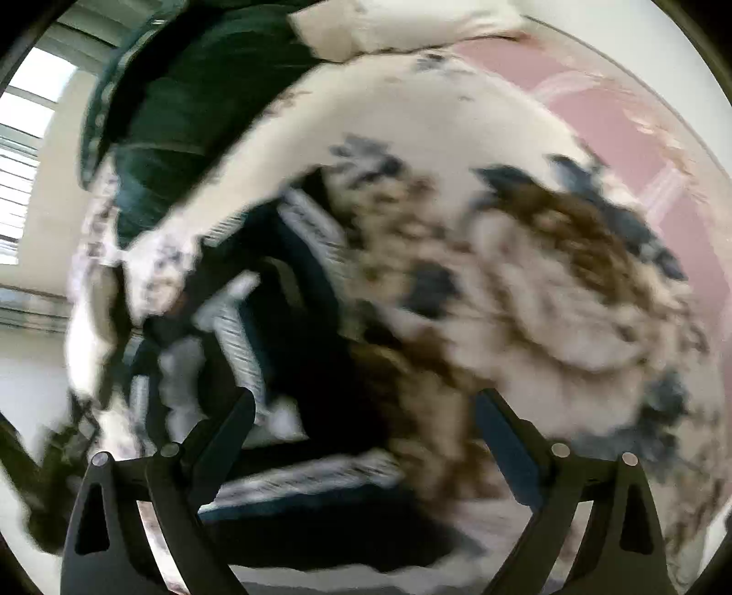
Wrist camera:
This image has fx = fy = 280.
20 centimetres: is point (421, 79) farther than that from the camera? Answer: Yes.
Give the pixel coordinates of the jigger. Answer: Can't see any jigger.
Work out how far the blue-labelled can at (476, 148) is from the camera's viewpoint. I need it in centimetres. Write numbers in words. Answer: Blue-labelled can not found.
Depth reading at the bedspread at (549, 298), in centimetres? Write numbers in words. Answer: Eighteen centimetres.
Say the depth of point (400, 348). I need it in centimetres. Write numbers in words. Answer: Twenty-two centimetres.
